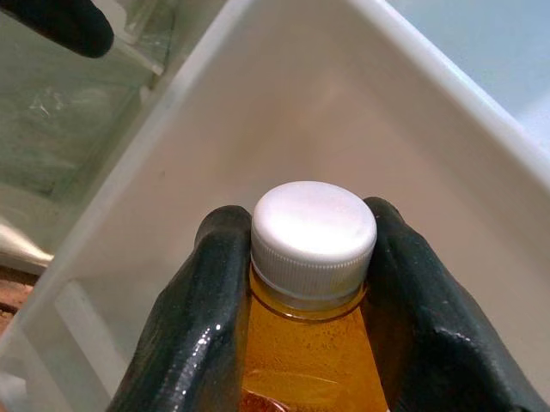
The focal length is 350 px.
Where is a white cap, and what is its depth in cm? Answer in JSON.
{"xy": [314, 231], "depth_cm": 7.2}
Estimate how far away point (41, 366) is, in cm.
20.3
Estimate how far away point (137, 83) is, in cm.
34.1
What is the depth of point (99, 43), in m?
0.138
